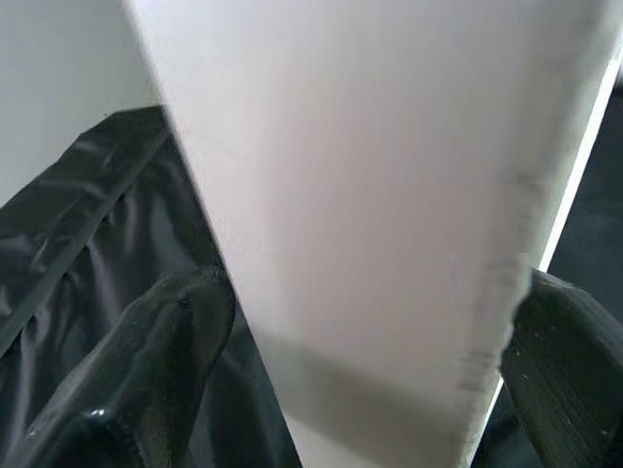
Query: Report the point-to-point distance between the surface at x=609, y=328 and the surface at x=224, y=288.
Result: 6.4 cm.
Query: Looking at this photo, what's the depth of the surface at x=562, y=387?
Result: 6.9 cm.
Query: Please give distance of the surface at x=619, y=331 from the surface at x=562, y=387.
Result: 1.2 cm.
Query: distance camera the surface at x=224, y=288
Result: 8.3 cm.
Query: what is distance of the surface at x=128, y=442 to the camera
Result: 5.9 cm.
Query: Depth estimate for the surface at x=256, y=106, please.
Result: 6.1 cm.
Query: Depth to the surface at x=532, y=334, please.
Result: 7.5 cm.
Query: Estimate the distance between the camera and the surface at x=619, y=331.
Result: 6.5 cm.
